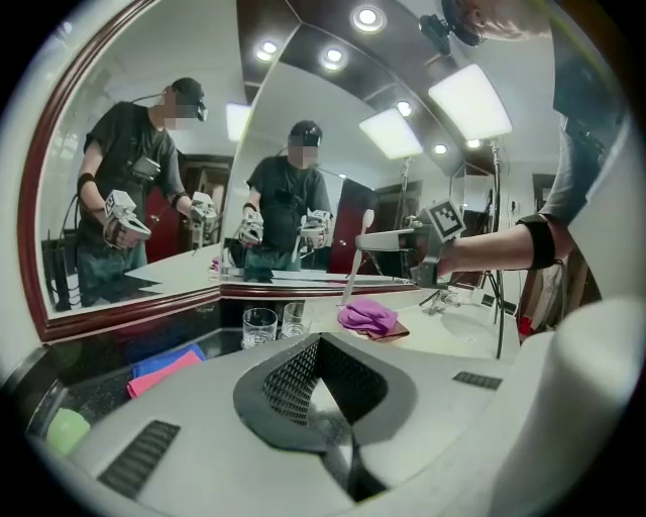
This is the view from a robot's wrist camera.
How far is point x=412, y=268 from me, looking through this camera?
approx. 24.1 centimeters
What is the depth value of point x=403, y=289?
approx. 66.2 centimeters
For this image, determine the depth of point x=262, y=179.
approx. 87.5 centimeters
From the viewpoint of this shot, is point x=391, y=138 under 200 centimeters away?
yes
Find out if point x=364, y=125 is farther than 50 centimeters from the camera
yes
